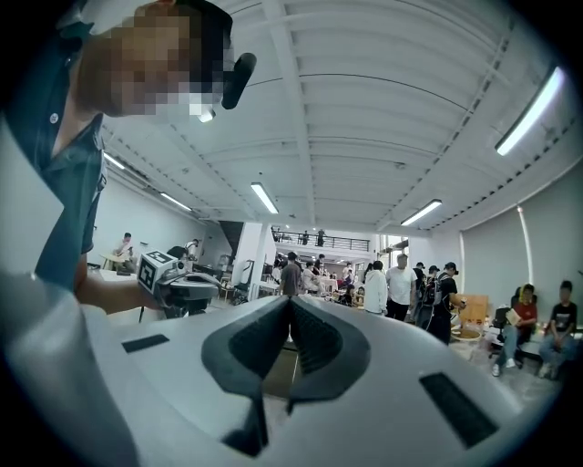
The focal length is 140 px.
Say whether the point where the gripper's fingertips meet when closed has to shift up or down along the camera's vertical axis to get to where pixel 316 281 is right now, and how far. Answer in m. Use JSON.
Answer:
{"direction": "down", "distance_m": 1.503}

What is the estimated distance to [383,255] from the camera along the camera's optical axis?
5105 mm

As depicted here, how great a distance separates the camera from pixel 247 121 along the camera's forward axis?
4.413 ft

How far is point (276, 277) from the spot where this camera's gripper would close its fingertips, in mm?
4452

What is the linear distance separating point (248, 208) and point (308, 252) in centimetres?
291.3

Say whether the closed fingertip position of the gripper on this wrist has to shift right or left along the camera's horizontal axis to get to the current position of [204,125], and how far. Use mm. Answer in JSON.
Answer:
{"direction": "left", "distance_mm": 1167}

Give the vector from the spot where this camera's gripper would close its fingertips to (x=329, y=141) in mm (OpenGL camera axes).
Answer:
(463, 1153, -1386)

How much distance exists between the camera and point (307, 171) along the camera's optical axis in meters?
1.904

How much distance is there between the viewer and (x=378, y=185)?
2.083 metres

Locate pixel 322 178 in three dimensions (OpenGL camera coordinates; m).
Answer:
(0.521, 0.896, -2.226)

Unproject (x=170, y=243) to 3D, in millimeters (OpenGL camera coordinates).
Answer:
(-4216, -426, -3834)

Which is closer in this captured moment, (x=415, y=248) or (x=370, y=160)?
(x=370, y=160)

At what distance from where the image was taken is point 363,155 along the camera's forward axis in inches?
62.00

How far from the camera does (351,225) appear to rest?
3819mm

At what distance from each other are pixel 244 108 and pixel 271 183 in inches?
60.23

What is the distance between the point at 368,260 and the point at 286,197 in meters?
4.460

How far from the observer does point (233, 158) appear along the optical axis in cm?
200.8

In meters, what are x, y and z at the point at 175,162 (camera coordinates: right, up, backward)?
(-2.411, 1.402, -2.144)

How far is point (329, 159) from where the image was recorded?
1783 mm

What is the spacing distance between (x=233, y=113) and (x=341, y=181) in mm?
1868

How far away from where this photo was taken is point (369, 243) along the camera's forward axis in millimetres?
5332

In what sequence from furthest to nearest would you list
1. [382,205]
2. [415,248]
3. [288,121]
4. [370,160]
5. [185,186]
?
1. [415,248]
2. [185,186]
3. [382,205]
4. [370,160]
5. [288,121]

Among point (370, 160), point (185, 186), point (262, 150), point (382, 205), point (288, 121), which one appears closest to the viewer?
point (288, 121)

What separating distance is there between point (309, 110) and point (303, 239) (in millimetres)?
4625

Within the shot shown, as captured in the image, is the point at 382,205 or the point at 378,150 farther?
the point at 382,205

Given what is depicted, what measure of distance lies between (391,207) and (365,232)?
1.195m

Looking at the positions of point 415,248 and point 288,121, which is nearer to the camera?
point 288,121
